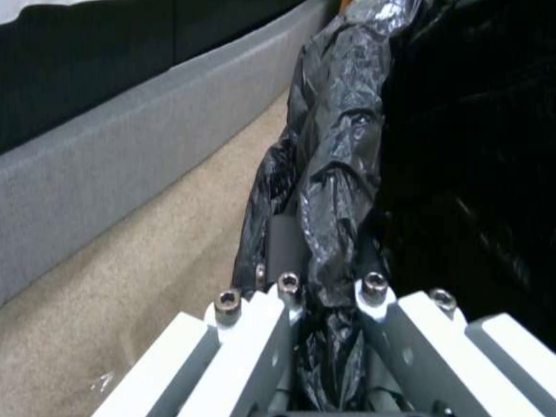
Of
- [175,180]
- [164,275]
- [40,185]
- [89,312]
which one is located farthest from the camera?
[175,180]

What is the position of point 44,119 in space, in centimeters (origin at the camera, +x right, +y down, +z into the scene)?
(-30.2, -8.6, 40.3)

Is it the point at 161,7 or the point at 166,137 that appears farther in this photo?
the point at 166,137

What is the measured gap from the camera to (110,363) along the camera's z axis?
45.1 centimetres

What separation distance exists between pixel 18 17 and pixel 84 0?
6.4cm

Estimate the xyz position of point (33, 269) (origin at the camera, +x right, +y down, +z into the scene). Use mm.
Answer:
(-366, 69, 467)

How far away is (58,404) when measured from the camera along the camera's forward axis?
0.408 meters

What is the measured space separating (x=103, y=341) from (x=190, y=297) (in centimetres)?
13.6

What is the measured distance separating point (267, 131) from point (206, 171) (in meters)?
0.222

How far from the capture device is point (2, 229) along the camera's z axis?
1.314 feet

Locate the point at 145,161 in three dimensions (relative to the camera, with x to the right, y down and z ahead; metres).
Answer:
(-0.241, -0.065, 0.570)

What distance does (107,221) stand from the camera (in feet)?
1.804

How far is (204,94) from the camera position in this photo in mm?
639

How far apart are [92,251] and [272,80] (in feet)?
1.842

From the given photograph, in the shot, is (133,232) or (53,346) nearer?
(53,346)

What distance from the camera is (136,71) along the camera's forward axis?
19.90 inches

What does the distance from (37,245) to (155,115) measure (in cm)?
23.3

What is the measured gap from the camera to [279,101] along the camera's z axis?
0.967 metres

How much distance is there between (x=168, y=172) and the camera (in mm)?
635

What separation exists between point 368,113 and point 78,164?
466 millimetres

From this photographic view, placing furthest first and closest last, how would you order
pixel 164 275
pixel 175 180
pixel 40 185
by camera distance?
pixel 175 180 > pixel 164 275 > pixel 40 185

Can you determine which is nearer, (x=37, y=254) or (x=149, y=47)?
(x=37, y=254)

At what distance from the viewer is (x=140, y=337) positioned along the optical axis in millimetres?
480
